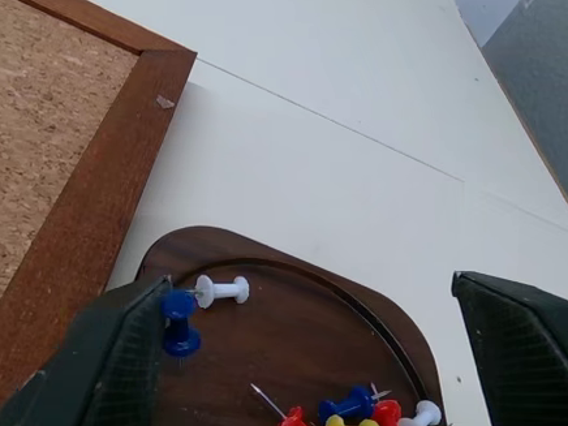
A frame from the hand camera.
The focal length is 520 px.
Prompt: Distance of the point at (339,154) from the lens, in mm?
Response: about 236 mm

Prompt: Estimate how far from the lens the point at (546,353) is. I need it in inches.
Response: about 2.8 in

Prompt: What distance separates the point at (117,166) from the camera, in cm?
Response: about 14.3 cm

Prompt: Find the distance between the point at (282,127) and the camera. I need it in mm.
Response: about 226 mm

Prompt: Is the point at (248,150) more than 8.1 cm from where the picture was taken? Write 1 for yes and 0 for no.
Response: 1

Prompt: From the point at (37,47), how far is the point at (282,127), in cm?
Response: about 10.1 cm

